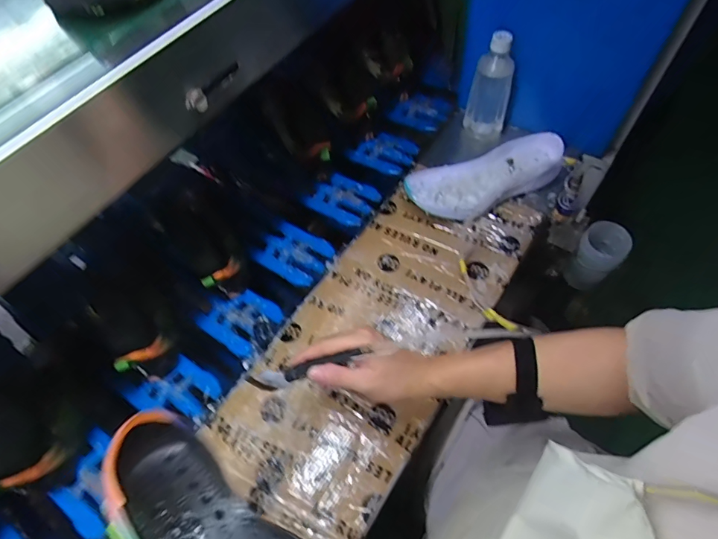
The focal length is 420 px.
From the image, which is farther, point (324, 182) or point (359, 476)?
point (324, 182)

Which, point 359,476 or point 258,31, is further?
point 258,31

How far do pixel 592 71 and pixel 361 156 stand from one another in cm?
42.1

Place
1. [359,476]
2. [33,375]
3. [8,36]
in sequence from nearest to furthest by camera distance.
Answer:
[8,36], [359,476], [33,375]

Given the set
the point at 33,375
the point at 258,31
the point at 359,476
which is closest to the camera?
the point at 359,476

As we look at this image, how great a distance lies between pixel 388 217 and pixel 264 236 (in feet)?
0.74

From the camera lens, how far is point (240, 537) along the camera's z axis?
32.0 cm

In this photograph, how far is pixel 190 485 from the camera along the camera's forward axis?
34.6 cm

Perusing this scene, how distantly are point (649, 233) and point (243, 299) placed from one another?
3.497ft

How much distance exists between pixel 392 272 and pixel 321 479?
0.30m

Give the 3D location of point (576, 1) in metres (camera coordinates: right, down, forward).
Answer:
(0.228, -0.281, 0.445)

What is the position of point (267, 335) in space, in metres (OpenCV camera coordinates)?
(-0.138, 0.100, 0.642)

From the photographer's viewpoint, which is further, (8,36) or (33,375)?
(33,375)

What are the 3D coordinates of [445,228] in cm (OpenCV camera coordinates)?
(14.0, -6.6, 68.6)

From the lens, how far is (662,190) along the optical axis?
1044 millimetres

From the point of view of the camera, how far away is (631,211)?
1040mm

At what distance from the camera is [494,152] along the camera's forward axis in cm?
71.2

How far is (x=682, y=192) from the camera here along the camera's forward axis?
3.437 ft

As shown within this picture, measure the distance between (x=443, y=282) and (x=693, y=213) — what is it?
0.97 meters

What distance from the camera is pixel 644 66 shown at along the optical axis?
0.64m

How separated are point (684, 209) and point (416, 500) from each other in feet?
3.37

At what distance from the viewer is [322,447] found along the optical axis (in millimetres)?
525

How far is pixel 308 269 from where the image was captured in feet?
2.34
